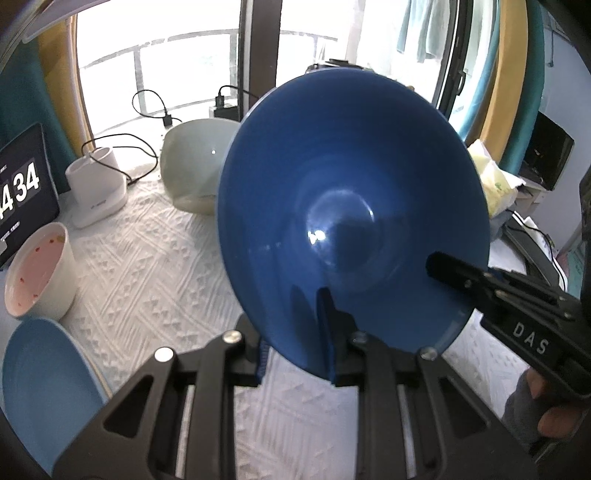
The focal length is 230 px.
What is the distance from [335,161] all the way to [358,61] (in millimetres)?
2282

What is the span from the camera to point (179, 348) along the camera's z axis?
0.147m

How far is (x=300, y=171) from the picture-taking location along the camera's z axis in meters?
0.147

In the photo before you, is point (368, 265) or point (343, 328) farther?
point (368, 265)

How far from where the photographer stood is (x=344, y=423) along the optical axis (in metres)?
0.118

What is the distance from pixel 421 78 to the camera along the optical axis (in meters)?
1.561

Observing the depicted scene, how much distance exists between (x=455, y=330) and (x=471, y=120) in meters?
1.123

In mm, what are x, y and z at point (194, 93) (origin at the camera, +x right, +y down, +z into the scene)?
(-799, -1164, 1425)

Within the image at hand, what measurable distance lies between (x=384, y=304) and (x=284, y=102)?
0.143m

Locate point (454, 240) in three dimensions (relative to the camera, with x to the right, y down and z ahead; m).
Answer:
(0.117, 0.001, 0.135)

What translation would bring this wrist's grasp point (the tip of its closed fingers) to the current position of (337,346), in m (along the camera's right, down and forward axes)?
(0.016, 0.005, -0.054)

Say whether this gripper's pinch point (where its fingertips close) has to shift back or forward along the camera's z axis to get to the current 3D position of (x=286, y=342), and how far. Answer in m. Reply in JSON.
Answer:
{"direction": "back", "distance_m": 0.044}

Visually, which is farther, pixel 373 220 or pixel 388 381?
pixel 373 220

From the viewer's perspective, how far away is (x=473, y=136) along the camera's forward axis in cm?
70.0

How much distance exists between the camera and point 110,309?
0.155 m

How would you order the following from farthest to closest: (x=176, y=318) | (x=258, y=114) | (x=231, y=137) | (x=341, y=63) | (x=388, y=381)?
(x=341, y=63), (x=231, y=137), (x=176, y=318), (x=258, y=114), (x=388, y=381)

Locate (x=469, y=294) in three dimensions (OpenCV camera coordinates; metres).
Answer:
(0.103, 0.033, 0.100)

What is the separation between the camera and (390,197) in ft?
0.558

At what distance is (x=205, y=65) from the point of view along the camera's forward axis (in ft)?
4.183

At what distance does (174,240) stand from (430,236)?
24.4 cm

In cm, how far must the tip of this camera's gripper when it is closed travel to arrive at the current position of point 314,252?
4.4

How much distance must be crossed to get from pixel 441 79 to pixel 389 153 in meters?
0.963

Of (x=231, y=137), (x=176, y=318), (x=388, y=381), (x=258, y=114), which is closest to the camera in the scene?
(x=388, y=381)

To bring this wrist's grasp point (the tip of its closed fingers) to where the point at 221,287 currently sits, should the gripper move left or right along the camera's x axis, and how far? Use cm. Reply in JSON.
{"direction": "left", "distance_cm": 6.3}

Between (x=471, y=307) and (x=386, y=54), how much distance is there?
259.9cm

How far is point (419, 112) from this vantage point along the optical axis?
117 mm

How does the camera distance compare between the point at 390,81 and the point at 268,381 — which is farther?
the point at 268,381
